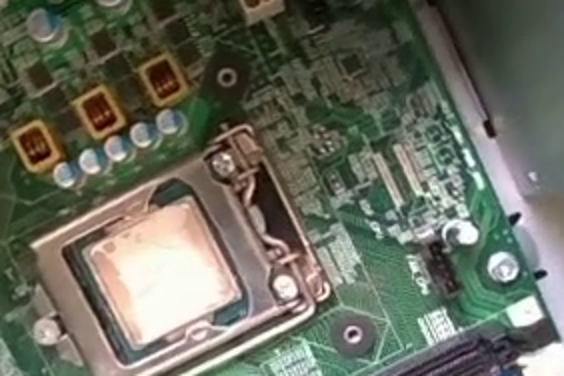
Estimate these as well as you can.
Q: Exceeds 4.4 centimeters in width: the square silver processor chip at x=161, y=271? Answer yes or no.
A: No
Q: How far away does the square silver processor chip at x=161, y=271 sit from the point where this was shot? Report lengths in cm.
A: 20.6
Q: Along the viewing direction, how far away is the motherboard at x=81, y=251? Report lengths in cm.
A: 20.6
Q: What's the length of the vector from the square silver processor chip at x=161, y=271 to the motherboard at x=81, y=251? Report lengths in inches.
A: 0.9
